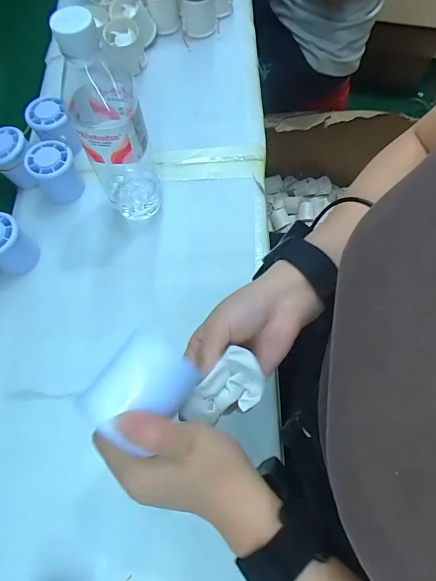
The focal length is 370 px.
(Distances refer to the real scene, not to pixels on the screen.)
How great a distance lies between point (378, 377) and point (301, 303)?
129 mm

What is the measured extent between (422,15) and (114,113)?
1.46 meters

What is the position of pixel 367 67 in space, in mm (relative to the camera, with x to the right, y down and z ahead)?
(583, -869, 1425)

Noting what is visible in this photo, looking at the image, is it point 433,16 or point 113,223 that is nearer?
point 113,223

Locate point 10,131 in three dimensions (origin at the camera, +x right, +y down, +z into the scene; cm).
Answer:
(-25.5, -19.5, 45.0)

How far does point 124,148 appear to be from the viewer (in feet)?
1.14

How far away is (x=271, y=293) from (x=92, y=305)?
0.25m

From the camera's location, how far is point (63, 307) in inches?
16.64

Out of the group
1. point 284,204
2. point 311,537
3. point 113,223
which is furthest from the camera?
point 284,204

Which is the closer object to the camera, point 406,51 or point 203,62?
point 203,62

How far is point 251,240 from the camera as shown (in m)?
0.46

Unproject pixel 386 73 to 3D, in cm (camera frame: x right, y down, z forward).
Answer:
(67.8, -87.4, 147.2)

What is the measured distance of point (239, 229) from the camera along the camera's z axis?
1.526 feet

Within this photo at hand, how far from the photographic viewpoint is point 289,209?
1.16 m

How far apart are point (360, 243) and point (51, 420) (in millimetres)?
349

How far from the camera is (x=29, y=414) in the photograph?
14.88 inches

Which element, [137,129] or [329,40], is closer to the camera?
[137,129]

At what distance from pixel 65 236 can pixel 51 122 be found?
0.467 feet

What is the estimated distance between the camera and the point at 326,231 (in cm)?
29.0

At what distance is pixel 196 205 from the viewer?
1.562ft

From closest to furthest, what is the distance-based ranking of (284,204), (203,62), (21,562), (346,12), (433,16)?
(21,562), (203,62), (346,12), (284,204), (433,16)

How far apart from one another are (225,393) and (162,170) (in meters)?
0.35

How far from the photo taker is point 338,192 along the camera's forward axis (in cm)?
120.6
